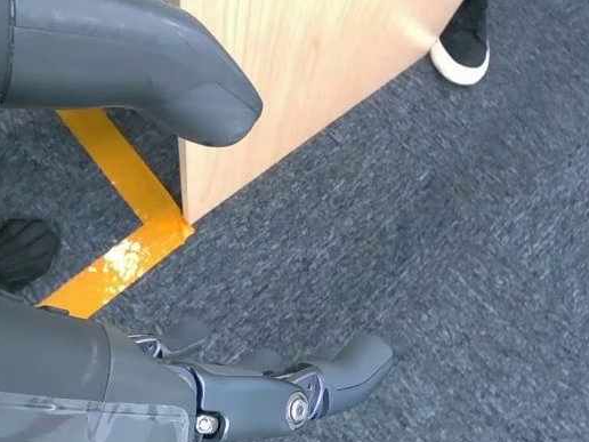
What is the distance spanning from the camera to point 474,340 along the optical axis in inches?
36.14

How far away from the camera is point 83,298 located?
79.0cm

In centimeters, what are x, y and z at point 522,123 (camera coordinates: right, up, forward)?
(50.9, 21.8, 113.8)

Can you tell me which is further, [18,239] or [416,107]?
[416,107]

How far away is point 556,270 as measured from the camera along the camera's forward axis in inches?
39.83

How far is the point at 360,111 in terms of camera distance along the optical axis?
1052 millimetres

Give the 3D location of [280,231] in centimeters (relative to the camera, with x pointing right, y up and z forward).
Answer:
(-2.8, -1.9, 91.3)

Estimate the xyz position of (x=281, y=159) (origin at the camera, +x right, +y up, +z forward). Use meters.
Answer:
(-0.027, 0.121, 0.968)

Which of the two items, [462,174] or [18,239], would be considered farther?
[462,174]

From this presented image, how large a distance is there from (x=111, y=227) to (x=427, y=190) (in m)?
0.619

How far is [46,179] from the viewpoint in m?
0.849

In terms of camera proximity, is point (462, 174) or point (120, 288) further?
point (462, 174)

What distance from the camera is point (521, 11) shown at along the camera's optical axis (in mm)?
1278

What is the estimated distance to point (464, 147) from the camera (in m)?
1.078

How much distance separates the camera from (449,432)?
0.846m

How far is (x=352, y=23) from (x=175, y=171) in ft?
1.375

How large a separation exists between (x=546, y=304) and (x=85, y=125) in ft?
3.111

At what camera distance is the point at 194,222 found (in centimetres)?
88.1

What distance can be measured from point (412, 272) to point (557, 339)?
0.302 meters

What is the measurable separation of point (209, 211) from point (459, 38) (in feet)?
2.205

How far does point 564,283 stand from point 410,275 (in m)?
0.324
